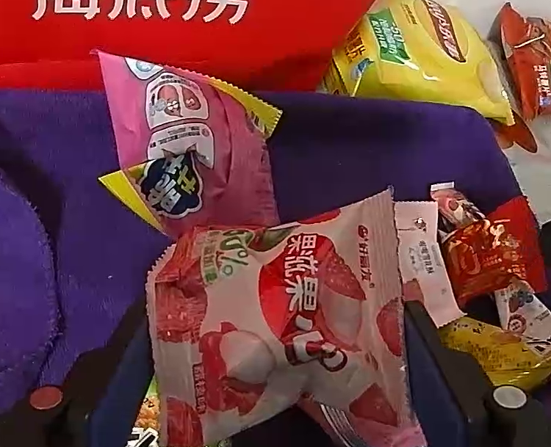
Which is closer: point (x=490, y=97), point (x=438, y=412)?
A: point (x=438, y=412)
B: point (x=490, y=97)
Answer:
A
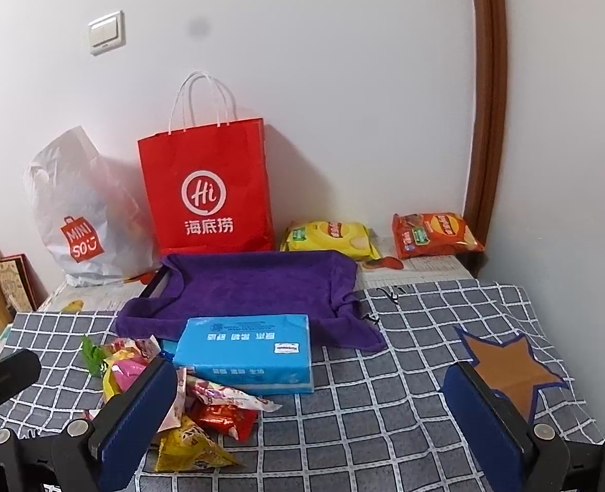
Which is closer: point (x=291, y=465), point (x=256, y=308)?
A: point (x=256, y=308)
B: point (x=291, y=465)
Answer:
B
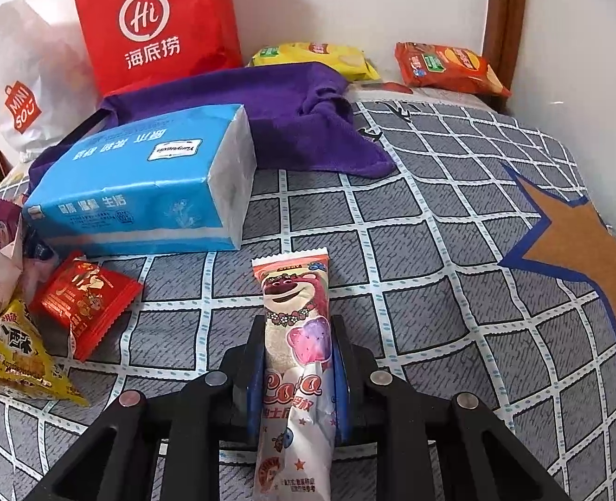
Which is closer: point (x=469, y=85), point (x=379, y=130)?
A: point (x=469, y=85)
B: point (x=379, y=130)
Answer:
B
